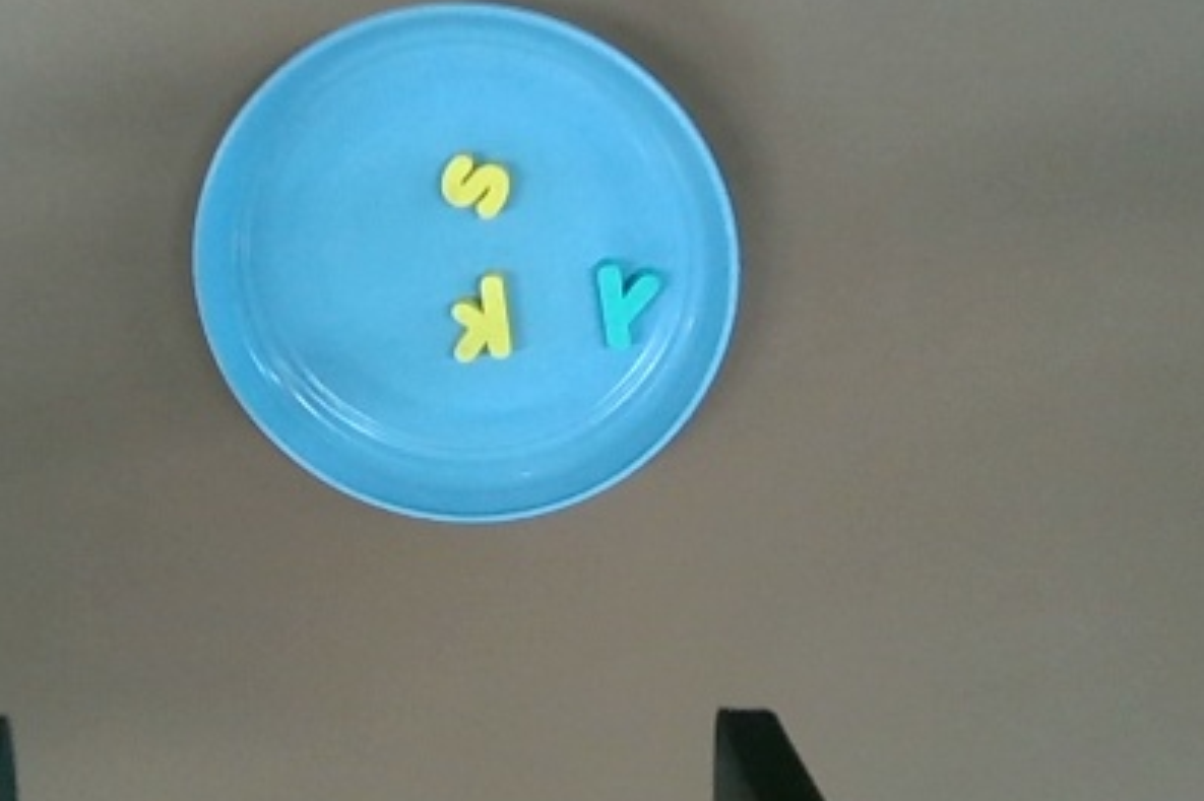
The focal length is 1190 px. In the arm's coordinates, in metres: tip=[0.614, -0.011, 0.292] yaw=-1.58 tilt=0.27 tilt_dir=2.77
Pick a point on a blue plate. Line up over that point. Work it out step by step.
Blue plate: at (467, 251)
Going straight down, the gripper lands at: (491, 198)
Error right in the picture ≈ -0.010 m
Error up in the picture ≈ -0.022 m
Picture right, in the arm's axes = (cos(yaw), sin(yaw)) = (cos(-1.58), sin(-1.58)) = (-0.009, -1.000)
Picture up, in the arm's axes = (-sin(yaw), cos(yaw)) = (1.000, -0.009)
Move = error right × picture right + error up × picture up = -0.010 × (-0.009, -1.000) + (-0.022) × (1.000, -0.009) = (-0.022, 0.010) m
New position = tip + move = (0.614, -0.011) + (-0.022, 0.010) = (0.592, -0.001) m
Length of the move = √((-0.022)² + 0.010²) = 0.024 m
Lined up to begin with (within 0.02 m)? 0.024 ≥ 0.02, so no
